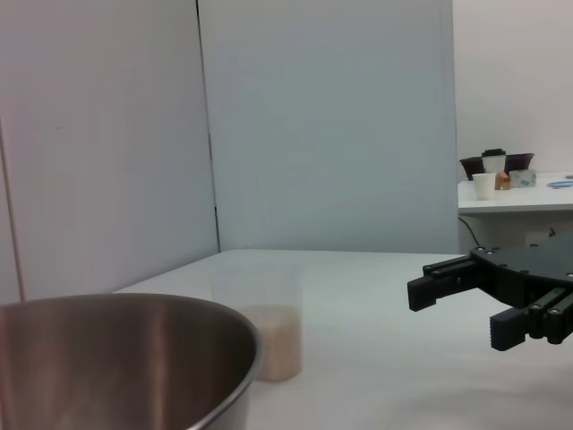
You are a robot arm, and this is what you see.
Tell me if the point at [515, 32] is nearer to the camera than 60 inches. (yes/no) no
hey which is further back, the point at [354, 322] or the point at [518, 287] the point at [354, 322]
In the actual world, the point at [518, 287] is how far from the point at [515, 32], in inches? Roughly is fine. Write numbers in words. eighty-six inches
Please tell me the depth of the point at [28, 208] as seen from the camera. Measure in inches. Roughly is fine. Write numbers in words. twenty-three inches
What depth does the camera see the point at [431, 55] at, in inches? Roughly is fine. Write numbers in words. thirty-one inches
